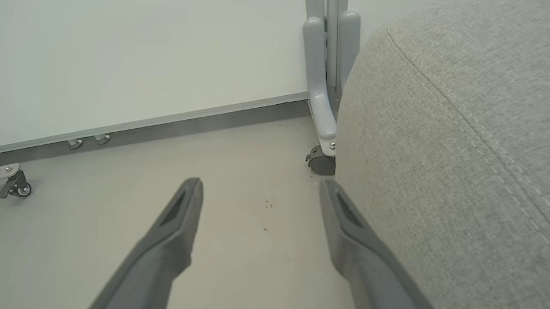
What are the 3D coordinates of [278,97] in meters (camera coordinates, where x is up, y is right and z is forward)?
(0.130, 0.007, 0.695)

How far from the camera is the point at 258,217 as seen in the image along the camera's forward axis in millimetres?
543

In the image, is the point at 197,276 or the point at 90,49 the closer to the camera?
the point at 197,276

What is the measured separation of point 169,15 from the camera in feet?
1.819

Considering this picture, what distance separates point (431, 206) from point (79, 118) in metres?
0.776

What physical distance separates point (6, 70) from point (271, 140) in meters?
0.611

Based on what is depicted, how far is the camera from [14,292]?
49.4cm

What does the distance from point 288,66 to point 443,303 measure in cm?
55.8

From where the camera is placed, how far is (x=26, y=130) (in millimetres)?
698

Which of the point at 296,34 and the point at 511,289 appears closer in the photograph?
the point at 511,289

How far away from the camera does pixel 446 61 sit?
0.705 feet

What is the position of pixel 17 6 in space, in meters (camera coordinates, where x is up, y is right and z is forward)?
(0.284, -0.489, 0.513)

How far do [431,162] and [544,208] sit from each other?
63 millimetres

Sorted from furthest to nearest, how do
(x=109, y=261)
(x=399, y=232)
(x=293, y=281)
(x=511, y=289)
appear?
(x=109, y=261) > (x=293, y=281) > (x=399, y=232) > (x=511, y=289)

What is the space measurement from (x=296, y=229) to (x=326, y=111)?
0.247 meters

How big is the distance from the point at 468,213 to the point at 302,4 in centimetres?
51.6

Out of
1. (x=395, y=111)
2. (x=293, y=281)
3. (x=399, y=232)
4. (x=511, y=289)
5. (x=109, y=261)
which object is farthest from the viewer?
(x=109, y=261)

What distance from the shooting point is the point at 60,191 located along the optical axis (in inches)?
26.61

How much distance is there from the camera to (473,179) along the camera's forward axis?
0.162m

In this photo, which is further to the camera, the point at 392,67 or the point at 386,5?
the point at 386,5

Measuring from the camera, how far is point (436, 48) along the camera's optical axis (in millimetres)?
229

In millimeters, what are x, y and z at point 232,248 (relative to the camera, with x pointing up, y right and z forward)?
(-165, -74, 504)

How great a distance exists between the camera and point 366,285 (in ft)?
0.236
